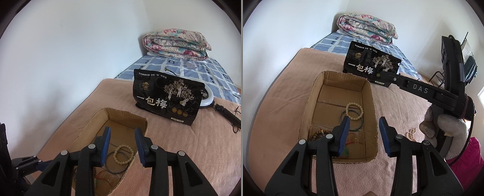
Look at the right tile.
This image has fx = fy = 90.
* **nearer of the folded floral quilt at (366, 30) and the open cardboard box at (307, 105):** the open cardboard box
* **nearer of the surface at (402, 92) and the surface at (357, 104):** the surface at (357, 104)
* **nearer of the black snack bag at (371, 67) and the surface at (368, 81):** the surface at (368, 81)
